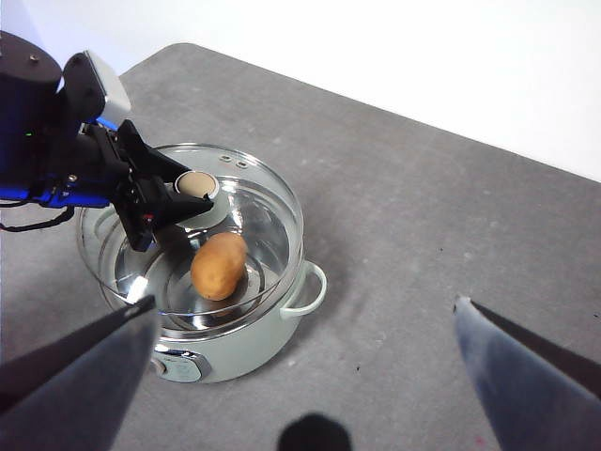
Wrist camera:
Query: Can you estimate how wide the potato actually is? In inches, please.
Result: 2.7
